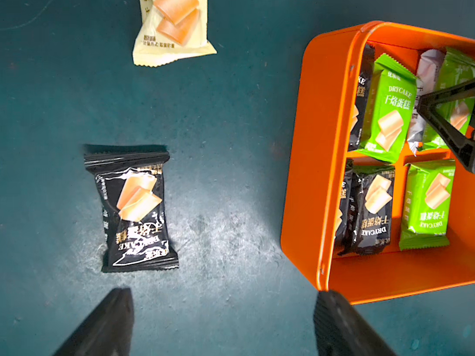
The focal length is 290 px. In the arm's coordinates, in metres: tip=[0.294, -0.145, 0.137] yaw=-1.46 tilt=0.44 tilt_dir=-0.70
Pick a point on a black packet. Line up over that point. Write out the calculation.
Black packet: at (133, 210)
Going straight down, the gripper lands at: (169, 188)
Error right in the picture ≈ -0.026 m
Error up in the picture ≈ -0.006 m
Picture right, in the arm's axes = (cos(yaw), sin(yaw)) = (cos(-1.46), sin(-1.46)) = (0.111, -0.994)
Picture up, in the arm's axes = (-sin(yaw), cos(yaw)) = (0.994, 0.111)
Move = error right × picture right + error up × picture up = -0.026 × (0.111, -0.994) + (-0.006) × (0.994, 0.111) = (-0.009, 0.025) m
Target = tip + move = (0.294, -0.145) + (-0.009, 0.025) = (0.285, -0.120) m
Length of the move = √((-0.009)² + 0.025²) = 0.027 m
Lined up already (within 0.02 m)? 0.027 ≥ 0.02, so no
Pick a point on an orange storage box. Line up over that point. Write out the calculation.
Orange storage box: at (305, 160)
Going straight down, the gripper lands at: (169, 188)
Error right in the picture ≈ 0.097 m
Error up in the picture ≈ 0.017 m
Picture right, in the arm's axes = (cos(yaw), sin(yaw)) = (cos(-1.46), sin(-1.46)) = (0.111, -0.994)
Picture up, in the arm's axes = (-sin(yaw), cos(yaw)) = (0.994, 0.111)
Move = error right × picture right + error up × picture up = 0.097 × (0.111, -0.994) + 0.017 × (0.994, 0.111) = (0.028, -0.095) m
Target = tip + move = (0.294, -0.145) + (0.028, -0.095) = (0.322, -0.240) m
Length of the move = √(0.028² + (-0.095)²) = 0.099 m
Lined up already (within 0.02 m)? 0.099 ≥ 0.02, so no
